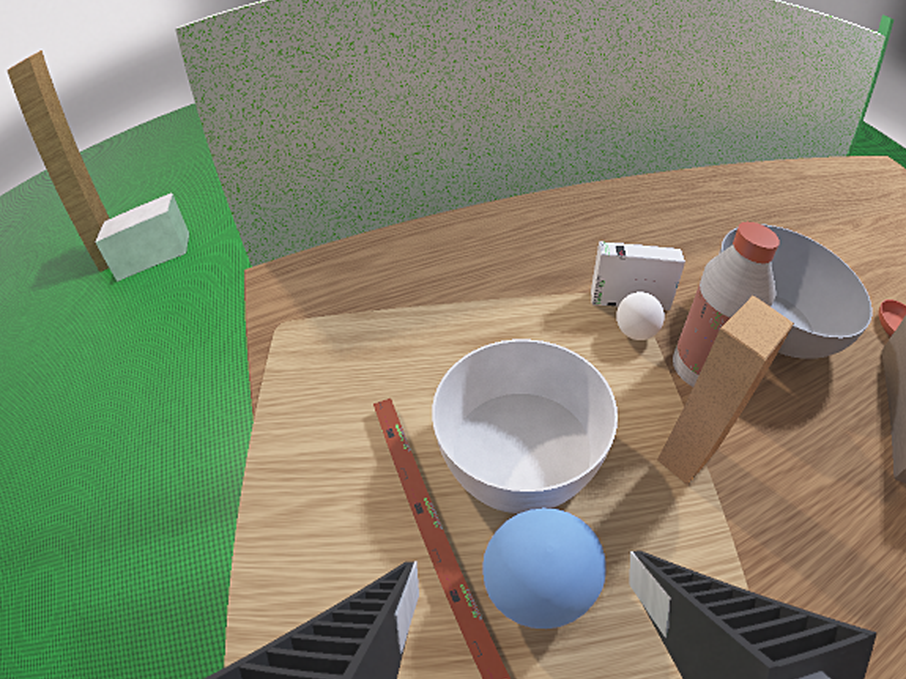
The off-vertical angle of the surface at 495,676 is 90°.
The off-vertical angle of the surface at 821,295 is 39°.
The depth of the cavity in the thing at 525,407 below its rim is 4.9cm.
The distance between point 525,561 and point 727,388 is 13.9cm.
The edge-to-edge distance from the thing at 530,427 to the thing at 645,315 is 7.8cm.
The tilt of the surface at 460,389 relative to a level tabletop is 81°.
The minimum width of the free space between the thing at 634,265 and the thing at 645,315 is 1.2cm.
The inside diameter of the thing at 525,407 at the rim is 11.0cm.
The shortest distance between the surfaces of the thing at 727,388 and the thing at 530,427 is 3.9cm.
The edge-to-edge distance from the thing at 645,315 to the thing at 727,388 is 8.0cm.
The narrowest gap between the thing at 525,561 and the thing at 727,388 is 8.8cm.
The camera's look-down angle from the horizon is 46°.
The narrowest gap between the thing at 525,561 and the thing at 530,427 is 0.6cm.
